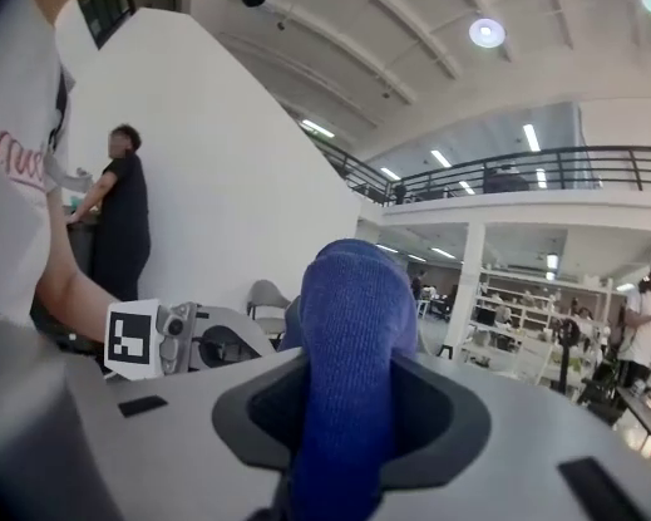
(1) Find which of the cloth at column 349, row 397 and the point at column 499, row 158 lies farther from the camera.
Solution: the point at column 499, row 158
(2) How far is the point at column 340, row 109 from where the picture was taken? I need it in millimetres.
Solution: around 5445 millimetres
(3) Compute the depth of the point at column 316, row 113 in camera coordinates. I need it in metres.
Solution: around 5.913 metres
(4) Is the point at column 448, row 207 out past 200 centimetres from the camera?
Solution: yes
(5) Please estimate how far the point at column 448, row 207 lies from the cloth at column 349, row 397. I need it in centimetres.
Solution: around 373.8 centimetres
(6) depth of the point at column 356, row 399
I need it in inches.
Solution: around 3.3 inches
